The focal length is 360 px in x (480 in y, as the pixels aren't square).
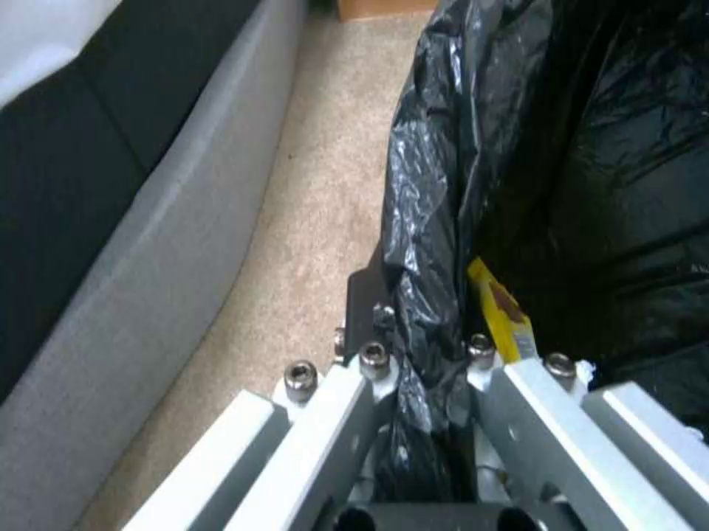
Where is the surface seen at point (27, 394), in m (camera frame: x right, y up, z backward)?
(-0.303, -0.091, -0.332)

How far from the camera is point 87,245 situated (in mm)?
375

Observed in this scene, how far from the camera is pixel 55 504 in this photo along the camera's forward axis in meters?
0.383

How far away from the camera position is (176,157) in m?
0.464

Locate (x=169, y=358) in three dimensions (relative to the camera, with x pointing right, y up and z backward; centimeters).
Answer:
(-24.7, -9.5, -48.5)

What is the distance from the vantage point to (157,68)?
17.00 inches

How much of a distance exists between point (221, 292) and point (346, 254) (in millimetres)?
199

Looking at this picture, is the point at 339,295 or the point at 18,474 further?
the point at 339,295

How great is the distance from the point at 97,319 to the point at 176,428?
0.151 metres

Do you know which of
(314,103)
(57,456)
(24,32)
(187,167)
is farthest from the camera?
(314,103)

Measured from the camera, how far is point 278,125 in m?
0.734

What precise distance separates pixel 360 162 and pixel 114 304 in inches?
16.97

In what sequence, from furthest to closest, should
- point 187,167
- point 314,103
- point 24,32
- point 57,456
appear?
point 314,103
point 187,167
point 57,456
point 24,32

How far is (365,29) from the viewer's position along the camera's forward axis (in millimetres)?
924

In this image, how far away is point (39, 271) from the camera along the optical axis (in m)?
0.331

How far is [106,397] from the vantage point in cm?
40.8

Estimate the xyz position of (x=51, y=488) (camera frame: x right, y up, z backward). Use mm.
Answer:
(-316, -177, -373)

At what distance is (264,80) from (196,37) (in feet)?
0.561

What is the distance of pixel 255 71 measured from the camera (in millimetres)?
611

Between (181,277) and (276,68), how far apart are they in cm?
39.8

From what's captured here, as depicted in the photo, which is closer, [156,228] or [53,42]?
[53,42]

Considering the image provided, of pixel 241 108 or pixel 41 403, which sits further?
pixel 241 108

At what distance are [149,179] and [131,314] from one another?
0.414 ft
